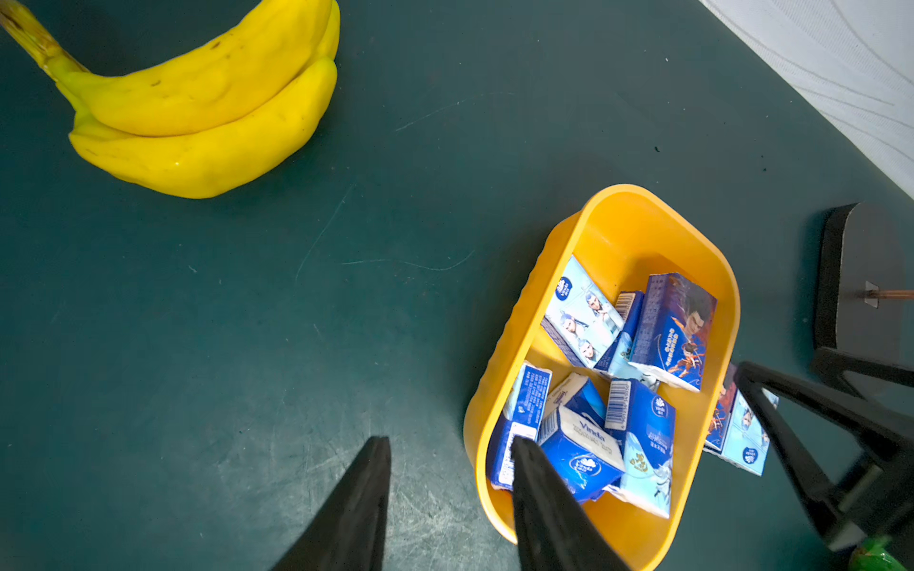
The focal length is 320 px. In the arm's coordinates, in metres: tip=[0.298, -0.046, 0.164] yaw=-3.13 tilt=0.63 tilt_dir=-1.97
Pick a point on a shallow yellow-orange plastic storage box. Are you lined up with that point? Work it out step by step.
Shallow yellow-orange plastic storage box: at (630, 239)
Where the gripper would land, going straight down: (396, 371)
Error right in the image: about 0.202 m
Error up in the image: about 0.102 m
Image right, in the arm's axes = (cos(yaw), sin(yaw)) = (cos(-3.13), sin(-3.13)) = (-1.000, -0.012)
Image up, in the arm's axes = (-sin(yaw), cos(yaw)) = (0.012, -1.000)
Move = error right * image right + error up * image up = 0.202 * (-1.000, -0.012) + 0.102 * (0.012, -1.000) = (-0.201, -0.104) m
Target = tip + move = (0.298, -0.046) + (-0.201, -0.104) = (0.097, -0.150) m
Distance to move = sqrt((-0.201)^2 + (-0.104)^2) = 0.226 m
Lined up (within 0.02 m)? 0.226 >= 0.02, so no
